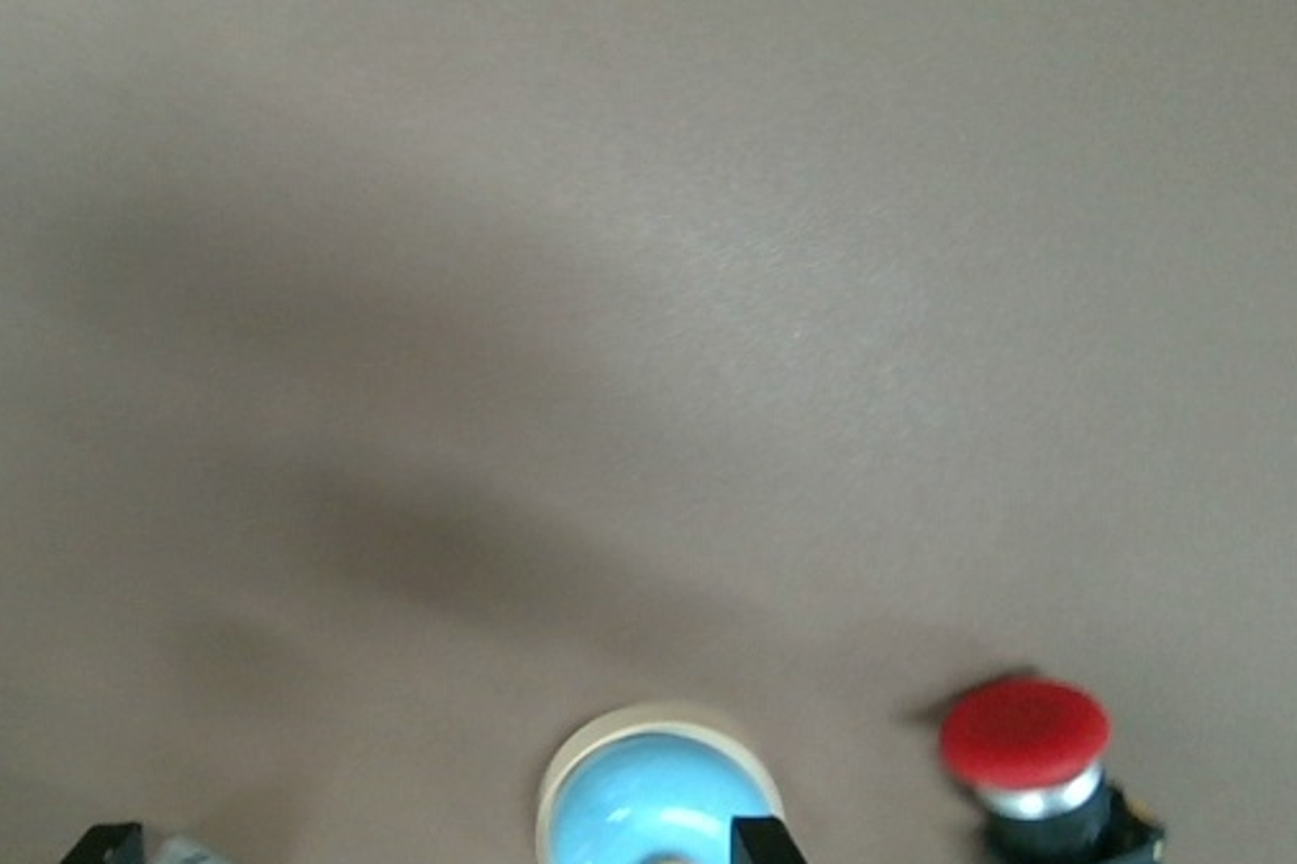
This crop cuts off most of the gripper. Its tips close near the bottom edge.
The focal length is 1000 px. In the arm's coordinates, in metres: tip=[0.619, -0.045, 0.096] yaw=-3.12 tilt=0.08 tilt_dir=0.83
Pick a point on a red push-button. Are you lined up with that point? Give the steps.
Red push-button: at (1052, 821)
Where the gripper would land: (479, 637)
Gap right in the image: about 0.136 m
Gap up in the image: about -0.036 m
Image right, in the arm's axes = (cos(yaw), sin(yaw)) = (cos(-3.12), sin(-3.12)) = (-1.000, -0.022)
Image up, in the arm's axes = (-sin(yaw), cos(yaw)) = (0.022, -1.000)
Move = gap right * image right + gap up * image up = 0.136 * (-1.000, -0.022) + (-0.036) * (0.022, -1.000) = (-0.137, 0.033) m
Goal = tip + move = (0.619, -0.045) + (-0.137, 0.033) = (0.482, -0.012) m
Distance to move = sqrt((-0.137)^2 + 0.033^2) = 0.141 m
Lined up (within 0.02 m)? 0.141 >= 0.02, so no
